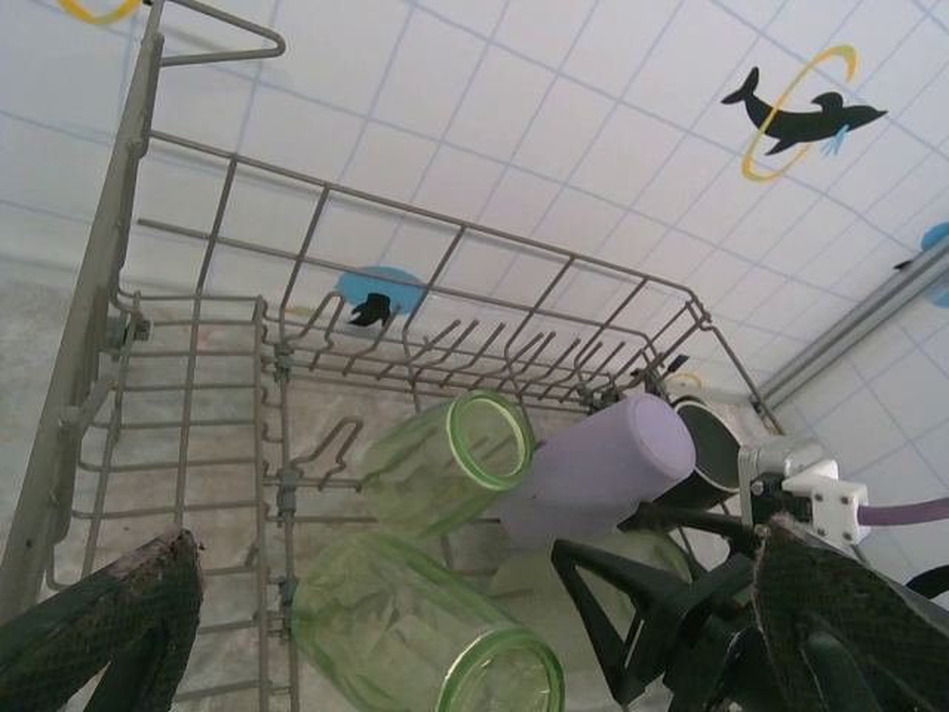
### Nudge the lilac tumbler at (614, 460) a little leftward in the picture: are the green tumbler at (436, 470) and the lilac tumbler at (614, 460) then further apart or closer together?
Closer together

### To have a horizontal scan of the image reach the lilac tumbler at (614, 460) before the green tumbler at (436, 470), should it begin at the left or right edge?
Right

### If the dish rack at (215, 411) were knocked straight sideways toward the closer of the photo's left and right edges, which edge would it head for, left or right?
Left

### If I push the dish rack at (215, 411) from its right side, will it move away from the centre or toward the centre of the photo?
Away from the centre

